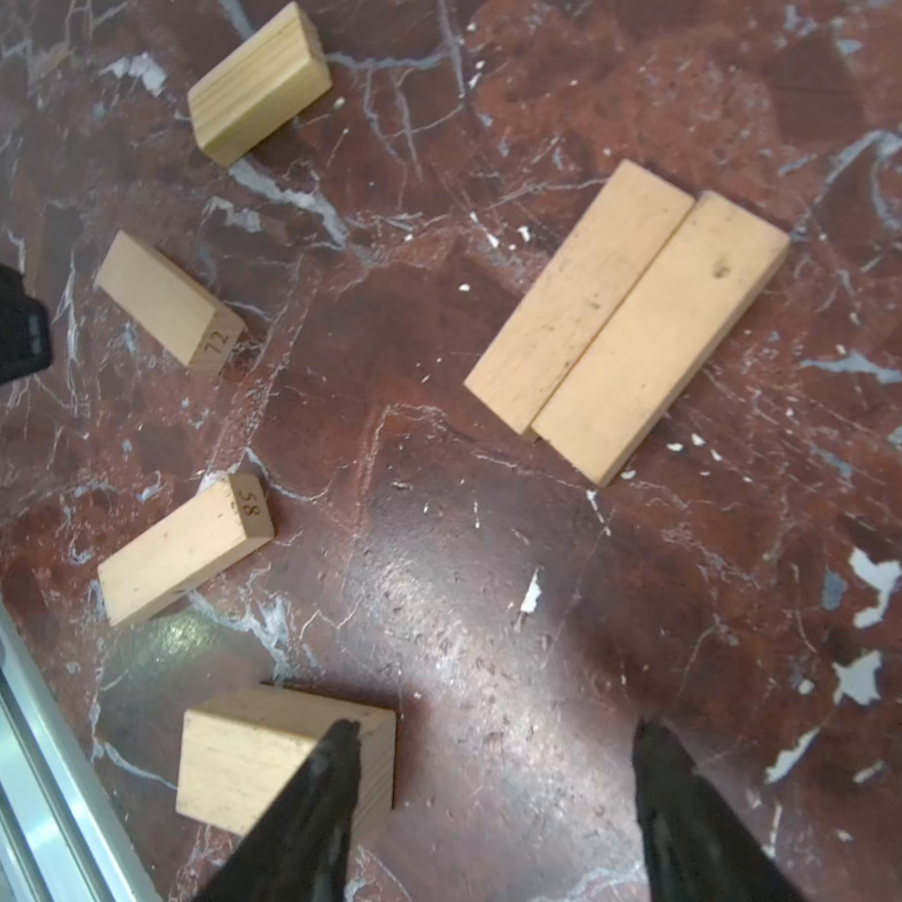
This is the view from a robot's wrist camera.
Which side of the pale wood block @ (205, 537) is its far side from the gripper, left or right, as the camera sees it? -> left
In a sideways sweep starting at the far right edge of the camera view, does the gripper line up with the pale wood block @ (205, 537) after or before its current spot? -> after
